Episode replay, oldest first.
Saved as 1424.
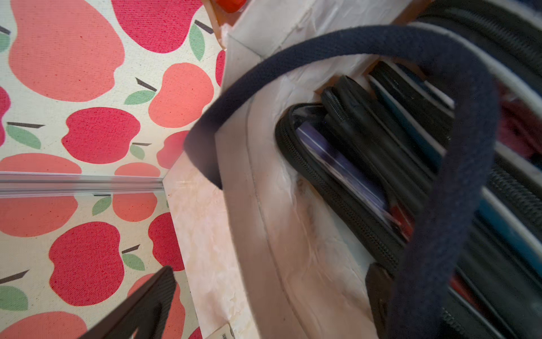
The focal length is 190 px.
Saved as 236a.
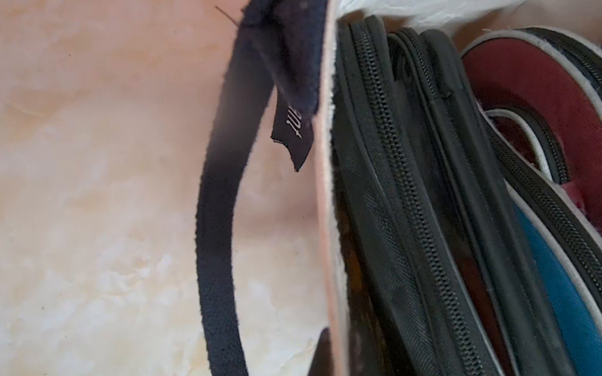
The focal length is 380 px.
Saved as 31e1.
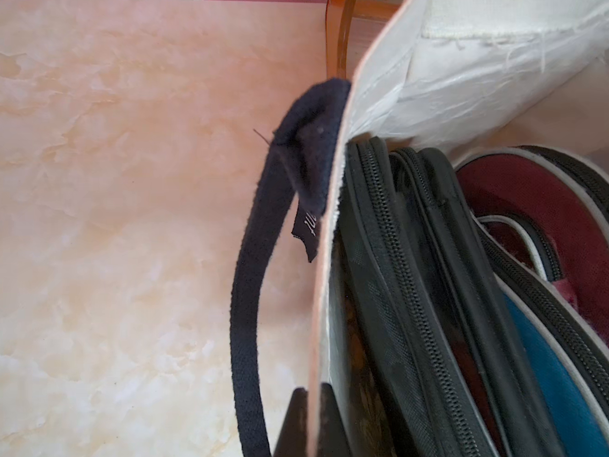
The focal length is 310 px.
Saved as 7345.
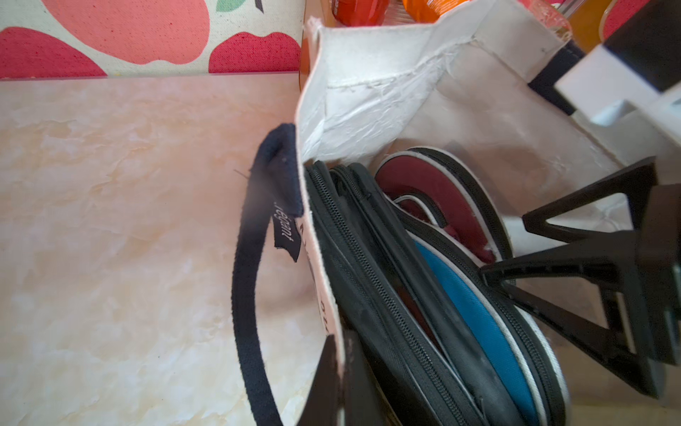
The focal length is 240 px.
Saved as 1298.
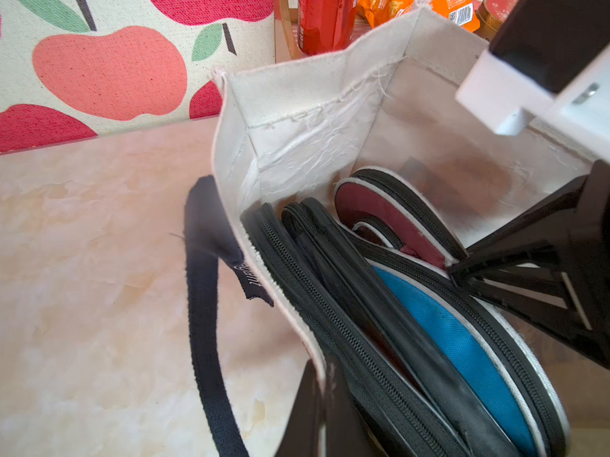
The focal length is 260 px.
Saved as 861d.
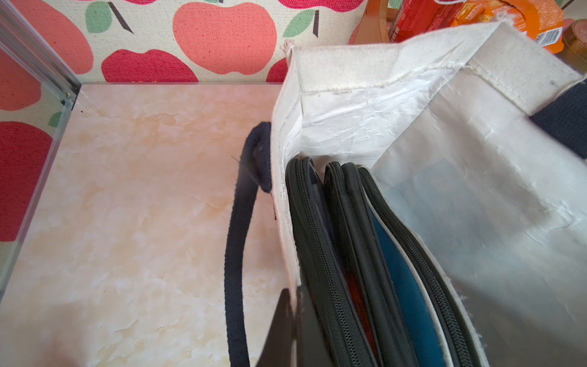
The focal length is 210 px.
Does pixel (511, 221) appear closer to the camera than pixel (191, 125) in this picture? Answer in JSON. {"estimate": true}
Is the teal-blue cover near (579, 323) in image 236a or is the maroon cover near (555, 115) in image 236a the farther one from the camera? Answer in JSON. {"estimate": "maroon cover"}
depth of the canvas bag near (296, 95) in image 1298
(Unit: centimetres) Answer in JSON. {"estimate_cm": 13}
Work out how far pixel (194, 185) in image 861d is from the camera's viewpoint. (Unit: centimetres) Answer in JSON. {"estimate_cm": 34}
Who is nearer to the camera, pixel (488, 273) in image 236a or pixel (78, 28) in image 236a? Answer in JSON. {"estimate": "pixel (488, 273) in image 236a"}
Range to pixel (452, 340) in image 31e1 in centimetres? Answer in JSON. {"estimate_cm": 11}
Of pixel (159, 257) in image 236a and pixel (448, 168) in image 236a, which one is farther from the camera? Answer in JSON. {"estimate": "pixel (159, 257) in image 236a"}
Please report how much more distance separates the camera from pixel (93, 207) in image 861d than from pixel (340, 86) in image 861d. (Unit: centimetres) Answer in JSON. {"estimate_cm": 18}
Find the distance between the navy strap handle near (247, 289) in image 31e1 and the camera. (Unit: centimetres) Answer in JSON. {"estimate_cm": 11}
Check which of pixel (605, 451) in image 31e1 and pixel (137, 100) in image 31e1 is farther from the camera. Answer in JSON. {"estimate": "pixel (137, 100) in image 31e1"}
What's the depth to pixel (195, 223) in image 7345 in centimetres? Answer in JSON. {"estimate_cm": 31}
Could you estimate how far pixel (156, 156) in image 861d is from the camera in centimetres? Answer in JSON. {"estimate_cm": 36}
